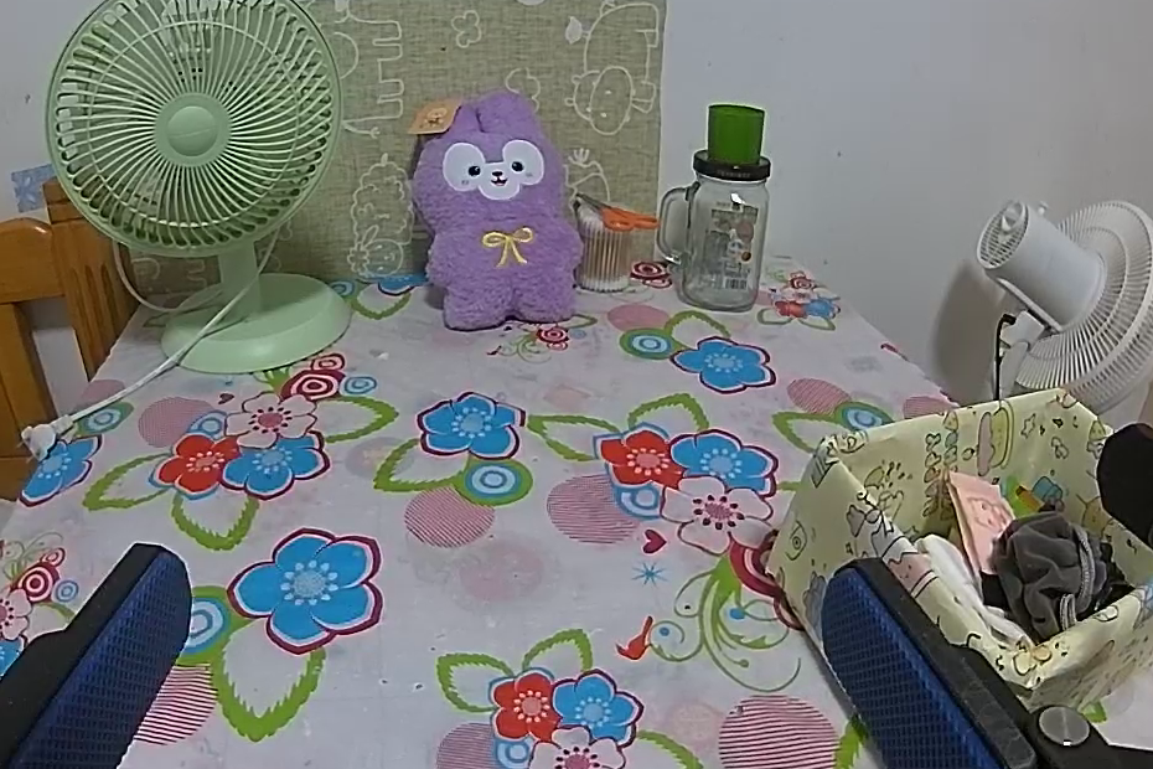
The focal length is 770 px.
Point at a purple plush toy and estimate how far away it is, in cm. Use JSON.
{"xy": [490, 175], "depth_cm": 65.8}
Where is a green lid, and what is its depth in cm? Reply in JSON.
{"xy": [730, 124], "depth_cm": 63.1}
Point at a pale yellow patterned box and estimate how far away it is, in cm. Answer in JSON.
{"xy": [1013, 443], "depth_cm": 36.4}
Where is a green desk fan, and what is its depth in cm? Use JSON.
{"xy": [194, 102], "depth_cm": 46.1}
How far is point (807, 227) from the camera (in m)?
0.83
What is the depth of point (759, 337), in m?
0.64
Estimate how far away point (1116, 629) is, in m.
0.21
